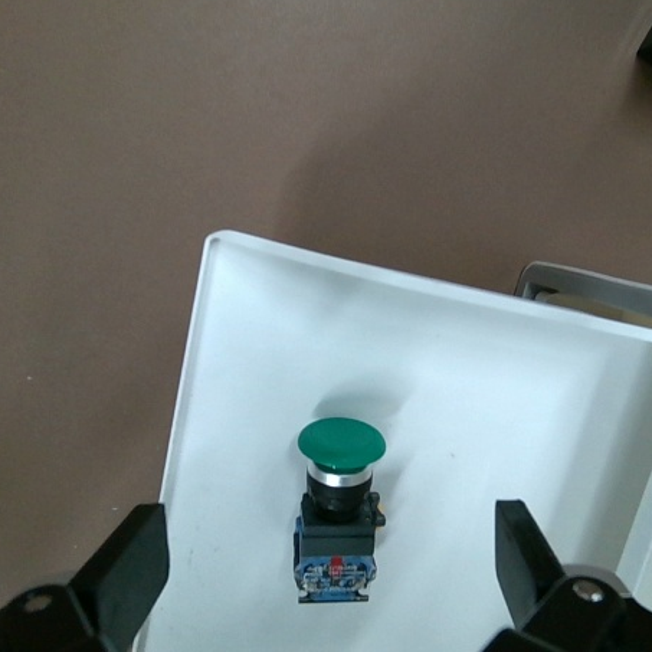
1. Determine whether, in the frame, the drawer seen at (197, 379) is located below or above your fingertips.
The drawer seen at (197, 379) appears above the fingertips in the frame.
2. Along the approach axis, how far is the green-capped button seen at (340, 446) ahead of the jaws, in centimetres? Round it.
Around 7cm to go.
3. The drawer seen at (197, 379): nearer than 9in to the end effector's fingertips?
yep
